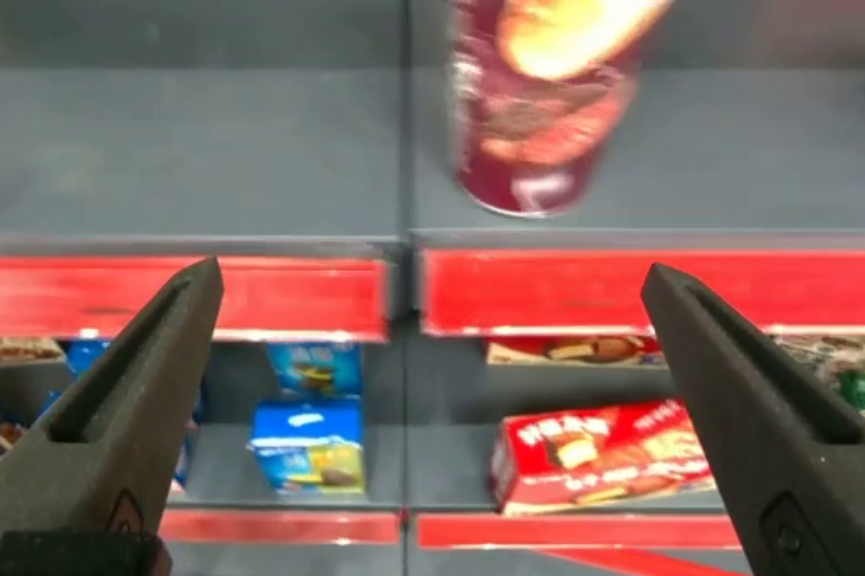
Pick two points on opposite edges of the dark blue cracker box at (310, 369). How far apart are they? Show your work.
True span: about 9.6 cm
Edges: (274, 369), (361, 369)
Apparent span = 361 - 274 = 87 px
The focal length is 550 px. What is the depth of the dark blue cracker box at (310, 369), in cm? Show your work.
Depth = focal length * true span / apparent span = 550 * 9.6 / 87 = 60.7 cm
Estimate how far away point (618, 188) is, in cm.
26.1
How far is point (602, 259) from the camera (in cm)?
23.9
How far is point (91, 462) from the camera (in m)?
0.071
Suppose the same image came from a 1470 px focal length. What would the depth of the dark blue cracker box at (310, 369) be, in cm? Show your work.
Depth = focal length * true span / apparent span = 1470 * 9.6 / 87 = 162.2 cm
